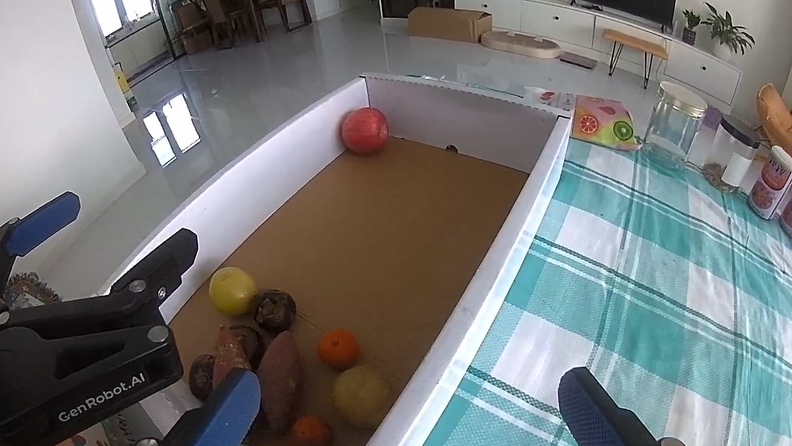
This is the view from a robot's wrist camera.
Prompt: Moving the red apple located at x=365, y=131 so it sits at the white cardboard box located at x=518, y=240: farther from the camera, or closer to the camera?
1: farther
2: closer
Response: 2

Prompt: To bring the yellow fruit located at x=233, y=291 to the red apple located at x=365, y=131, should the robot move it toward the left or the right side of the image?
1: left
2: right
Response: 2

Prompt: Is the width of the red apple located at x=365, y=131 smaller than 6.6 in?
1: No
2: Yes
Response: 2

